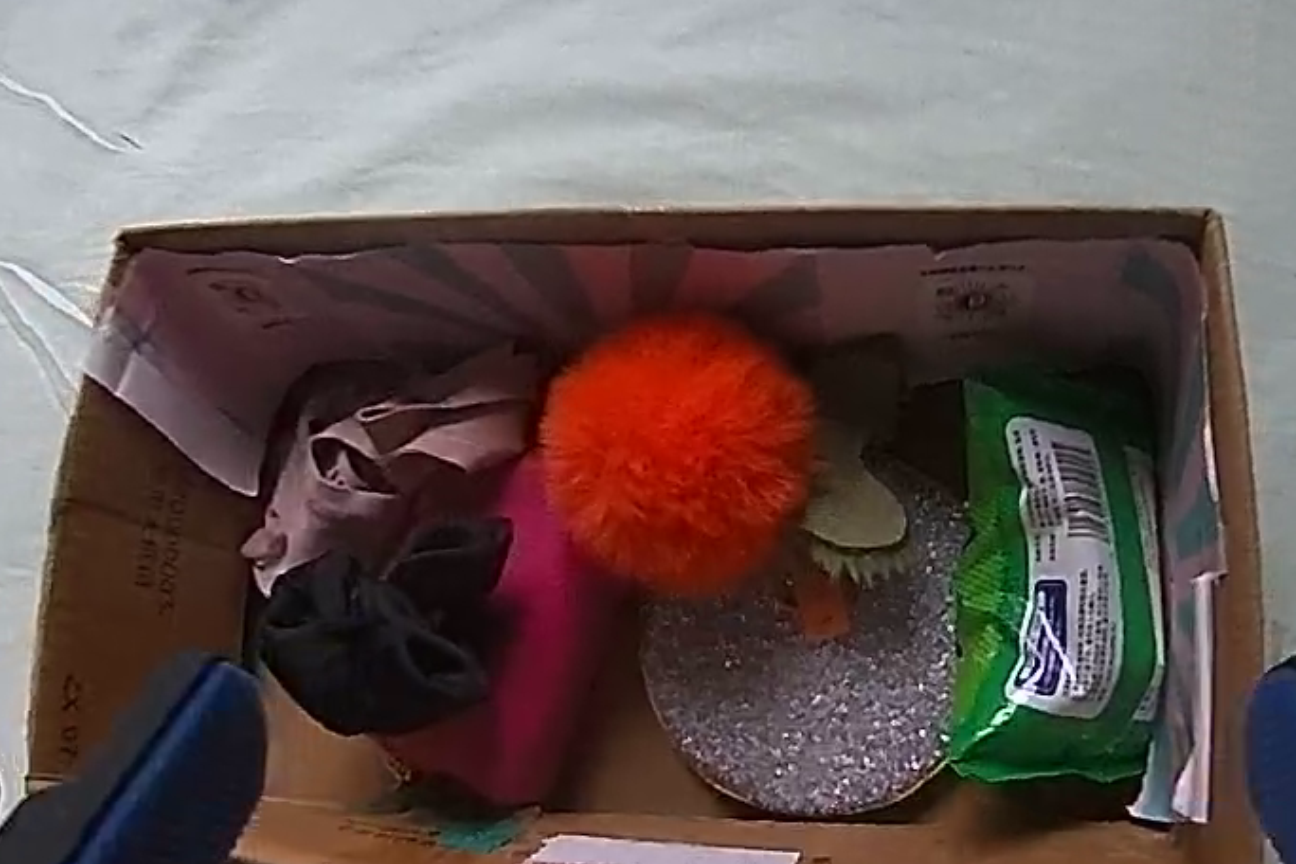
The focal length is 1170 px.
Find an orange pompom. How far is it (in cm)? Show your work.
Position in the image: (675, 432)
Endpoints: (601, 564), (747, 333)
Apparent size = sqrt((747 - 601)**2 + (564 - 333)**2) = 273 px
True size ~ 6.6 cm
Depth = focal length * true size / apparent size = 1170 * 6.6 / 273 = 28.3 cm
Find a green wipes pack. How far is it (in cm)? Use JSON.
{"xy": [1054, 578], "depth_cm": 26.5}
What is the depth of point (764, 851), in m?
0.267
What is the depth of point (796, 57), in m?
0.382
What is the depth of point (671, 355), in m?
0.282
